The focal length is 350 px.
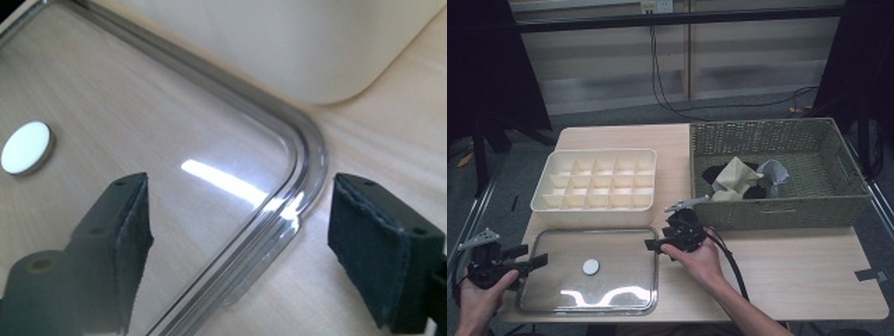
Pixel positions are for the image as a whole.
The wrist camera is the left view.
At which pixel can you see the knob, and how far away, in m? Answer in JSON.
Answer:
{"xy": [26, 147], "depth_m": 0.202}

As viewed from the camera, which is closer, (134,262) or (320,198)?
(134,262)

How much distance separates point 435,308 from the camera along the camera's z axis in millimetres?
66

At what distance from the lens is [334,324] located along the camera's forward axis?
11.2 cm

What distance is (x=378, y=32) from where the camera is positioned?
0.399 ft

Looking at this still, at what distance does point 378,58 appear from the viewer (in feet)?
0.44

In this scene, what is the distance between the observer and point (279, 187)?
0.458 ft

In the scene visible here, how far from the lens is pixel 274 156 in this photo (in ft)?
0.48

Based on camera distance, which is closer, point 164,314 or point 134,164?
point 164,314

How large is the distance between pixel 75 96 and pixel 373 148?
177mm

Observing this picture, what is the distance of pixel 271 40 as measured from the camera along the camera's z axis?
126 mm

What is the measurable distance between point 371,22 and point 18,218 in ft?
0.62

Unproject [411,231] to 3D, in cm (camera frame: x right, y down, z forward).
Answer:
(3.6, 1.2, 6.7)

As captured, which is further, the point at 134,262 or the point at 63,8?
the point at 63,8

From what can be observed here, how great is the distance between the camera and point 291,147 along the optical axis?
0.15 metres

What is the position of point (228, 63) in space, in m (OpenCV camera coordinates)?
(0.002, -0.053, 0.175)

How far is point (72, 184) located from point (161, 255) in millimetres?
73

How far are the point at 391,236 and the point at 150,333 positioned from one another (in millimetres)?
99
